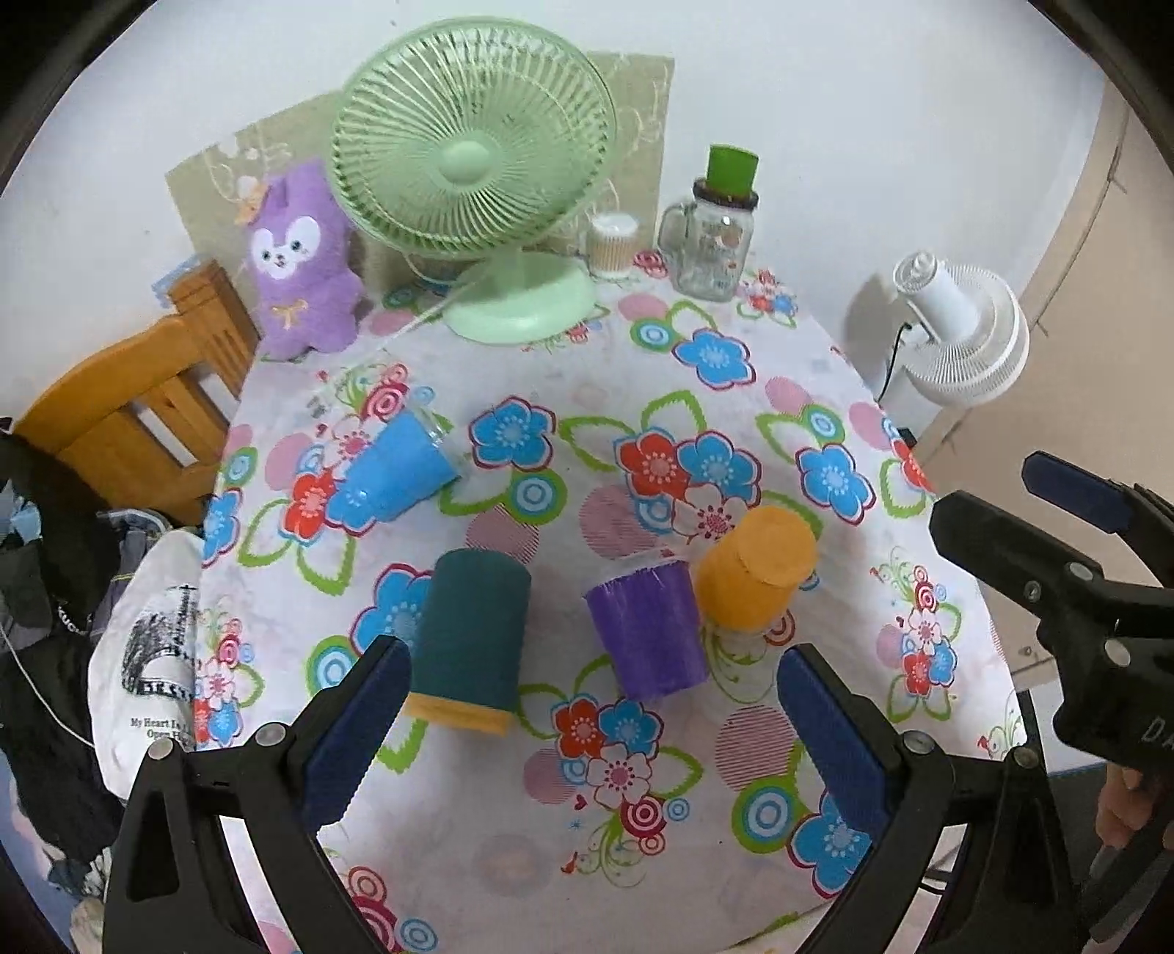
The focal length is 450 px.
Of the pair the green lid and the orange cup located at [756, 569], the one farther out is the green lid.
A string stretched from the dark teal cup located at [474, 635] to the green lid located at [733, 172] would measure four hundred seventy-seven millimetres.
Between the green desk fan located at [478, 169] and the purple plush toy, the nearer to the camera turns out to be the green desk fan.
